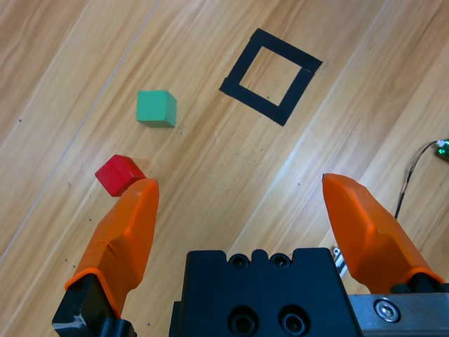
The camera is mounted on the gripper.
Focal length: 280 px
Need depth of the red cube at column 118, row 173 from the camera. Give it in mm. Somewhere near 353 millimetres.
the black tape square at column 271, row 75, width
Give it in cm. Maybe 10.1 centimetres.
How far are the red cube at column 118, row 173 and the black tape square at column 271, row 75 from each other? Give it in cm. Around 24.1 centimetres, point to point.
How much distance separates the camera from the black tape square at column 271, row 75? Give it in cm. Estimated at 37.6 centimetres.
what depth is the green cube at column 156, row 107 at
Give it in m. 0.354 metres, roughly.
